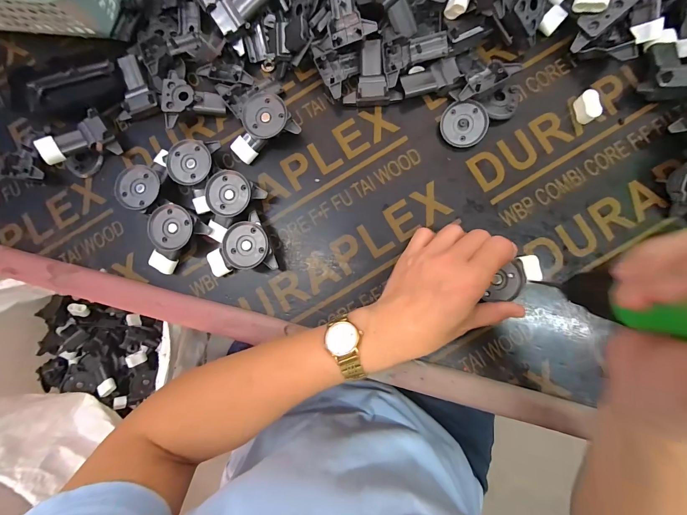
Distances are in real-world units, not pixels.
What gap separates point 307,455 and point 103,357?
412 millimetres

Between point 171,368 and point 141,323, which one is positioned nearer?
point 171,368

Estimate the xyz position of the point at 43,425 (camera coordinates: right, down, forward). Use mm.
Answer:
(-393, 221, 412)

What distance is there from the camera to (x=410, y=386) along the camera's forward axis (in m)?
0.29

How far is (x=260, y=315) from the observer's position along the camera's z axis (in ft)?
1.01

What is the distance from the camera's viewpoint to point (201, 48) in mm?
317

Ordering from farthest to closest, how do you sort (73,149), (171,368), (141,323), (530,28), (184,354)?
(141,323) → (184,354) → (171,368) → (73,149) → (530,28)

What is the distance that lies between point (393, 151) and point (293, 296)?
0.17 m

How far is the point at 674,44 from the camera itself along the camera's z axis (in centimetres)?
29.0

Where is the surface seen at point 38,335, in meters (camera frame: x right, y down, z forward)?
(-0.494, 0.126, 0.510)

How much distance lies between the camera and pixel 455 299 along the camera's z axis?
23.1 centimetres

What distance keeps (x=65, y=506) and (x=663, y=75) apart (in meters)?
0.55

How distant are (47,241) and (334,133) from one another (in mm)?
321

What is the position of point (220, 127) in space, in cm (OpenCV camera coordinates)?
(-12.9, -13.6, 32.8)

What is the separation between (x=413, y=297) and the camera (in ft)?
0.80

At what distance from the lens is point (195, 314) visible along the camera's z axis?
1.010 feet

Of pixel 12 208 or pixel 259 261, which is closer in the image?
pixel 259 261

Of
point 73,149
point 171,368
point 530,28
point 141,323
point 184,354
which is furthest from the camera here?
point 141,323

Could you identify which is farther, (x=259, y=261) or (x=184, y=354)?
(x=184, y=354)

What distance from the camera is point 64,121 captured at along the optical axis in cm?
34.4

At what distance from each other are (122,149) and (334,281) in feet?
0.85

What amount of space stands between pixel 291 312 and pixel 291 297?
1.6 centimetres

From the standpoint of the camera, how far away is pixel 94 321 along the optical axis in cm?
51.1
